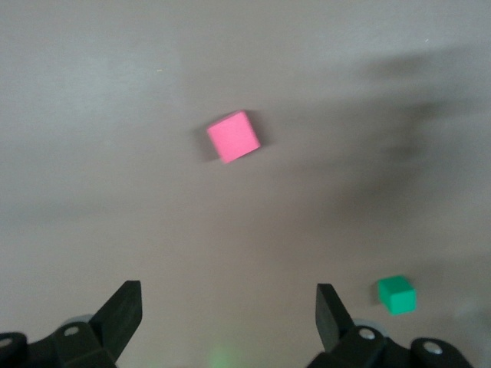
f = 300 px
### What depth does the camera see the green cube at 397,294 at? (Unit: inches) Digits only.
22.5

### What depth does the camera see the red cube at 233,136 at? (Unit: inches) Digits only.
17.5

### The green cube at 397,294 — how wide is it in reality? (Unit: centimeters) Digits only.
7.2

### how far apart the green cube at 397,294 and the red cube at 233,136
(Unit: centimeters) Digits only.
43.9

